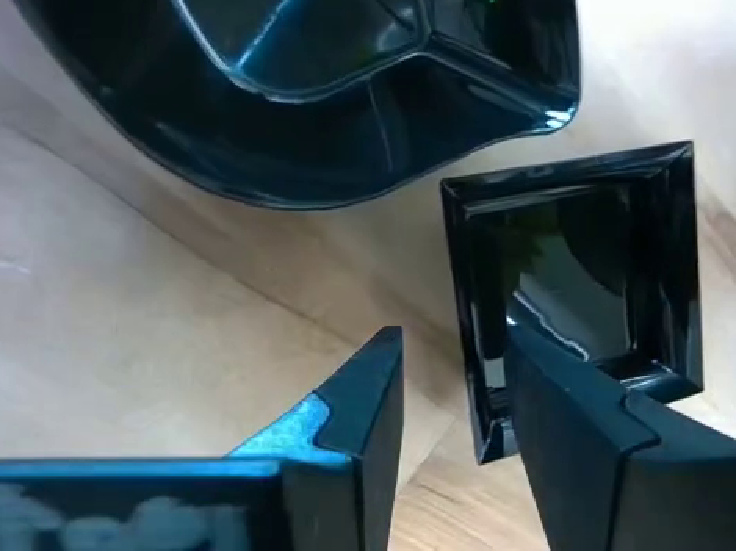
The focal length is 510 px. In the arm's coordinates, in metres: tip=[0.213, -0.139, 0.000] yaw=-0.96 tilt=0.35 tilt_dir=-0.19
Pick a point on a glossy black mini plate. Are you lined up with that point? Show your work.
Glossy black mini plate: at (573, 230)
Where the gripper would land: (448, 338)
Error right in the picture ≈ 0.031 m
Error up in the picture ≈ 0.026 m
Picture right, in the arm's axes = (cos(yaw), sin(yaw)) = (cos(-0.96), sin(-0.96)) = (0.574, -0.819)
Picture up, in the arm's axes = (-sin(yaw), cos(yaw)) = (0.819, 0.574)
Move = error right × picture right + error up × picture up = 0.031 × (0.574, -0.819) + 0.026 × (0.819, 0.574) = (0.039, -0.010) m
New position = tip + move = (0.213, -0.139) + (0.039, -0.010) = (0.252, -0.149) m
Length of the move = √(0.039² + (-0.010)²) = 0.040 m
Lined up (within 0.02 m)? 0.040 ≥ 0.02, so no
